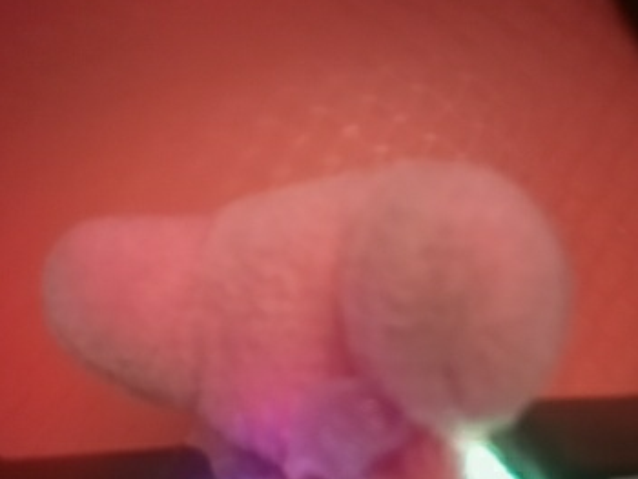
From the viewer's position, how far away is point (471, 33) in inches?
6.05

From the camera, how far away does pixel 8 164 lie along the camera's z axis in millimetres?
147

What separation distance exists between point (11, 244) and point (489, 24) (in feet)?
0.430

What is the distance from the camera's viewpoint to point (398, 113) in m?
0.151

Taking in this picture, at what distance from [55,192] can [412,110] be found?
0.090 m

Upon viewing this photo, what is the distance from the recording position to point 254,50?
150 millimetres

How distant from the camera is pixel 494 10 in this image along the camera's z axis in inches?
6.07

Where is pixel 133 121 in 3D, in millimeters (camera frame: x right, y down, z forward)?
(-45, -29, 149)

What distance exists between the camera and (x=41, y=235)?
147mm

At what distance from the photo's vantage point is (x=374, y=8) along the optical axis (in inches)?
5.99

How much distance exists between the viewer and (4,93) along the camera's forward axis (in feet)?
0.485

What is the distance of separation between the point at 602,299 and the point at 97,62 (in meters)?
0.142

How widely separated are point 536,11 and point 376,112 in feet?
0.165

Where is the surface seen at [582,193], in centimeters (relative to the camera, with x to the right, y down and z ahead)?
(6.9, -1.2, 15.5)

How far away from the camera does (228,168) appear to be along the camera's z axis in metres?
0.149

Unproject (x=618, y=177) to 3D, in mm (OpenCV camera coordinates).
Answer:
(79, -17, 155)

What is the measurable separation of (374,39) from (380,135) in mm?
24

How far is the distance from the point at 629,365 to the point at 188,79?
5.34 inches
